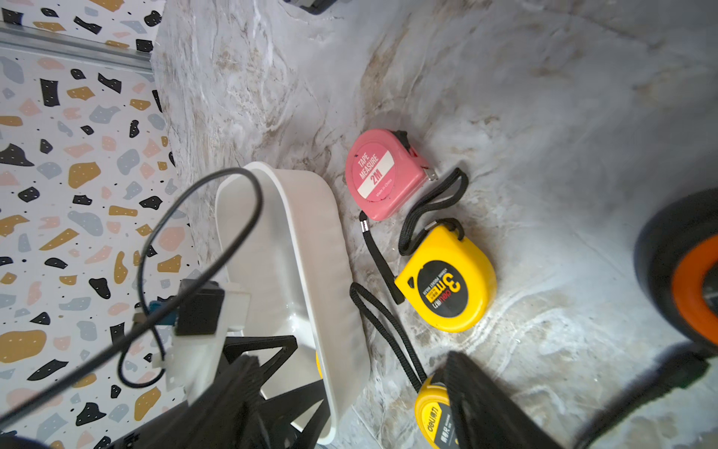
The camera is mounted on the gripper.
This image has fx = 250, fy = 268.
Give me the range from the camera to the surface at x=136, y=228.
Answer:
~0.602 m.
At which pixel can you see the tray, and how far away, in m?
Answer:
x=310, y=241, 0.205 m
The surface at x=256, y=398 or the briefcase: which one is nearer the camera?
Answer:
Can't see any briefcase.
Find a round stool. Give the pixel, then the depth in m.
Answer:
Round stool not found.
Give the pixel coordinates of a pink tape measure.
Answer:
x=383, y=174
